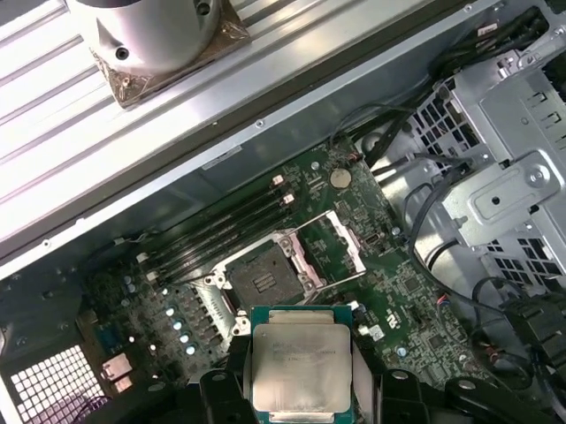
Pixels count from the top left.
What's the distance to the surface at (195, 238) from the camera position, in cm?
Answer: 34.1 cm.
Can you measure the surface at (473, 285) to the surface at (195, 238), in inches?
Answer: 11.0 in.
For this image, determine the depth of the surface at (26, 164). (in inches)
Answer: 14.8 in.
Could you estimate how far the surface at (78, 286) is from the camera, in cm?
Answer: 29.6 cm.
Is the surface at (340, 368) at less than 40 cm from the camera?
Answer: Yes.
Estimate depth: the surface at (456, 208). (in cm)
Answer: 25.9 cm.
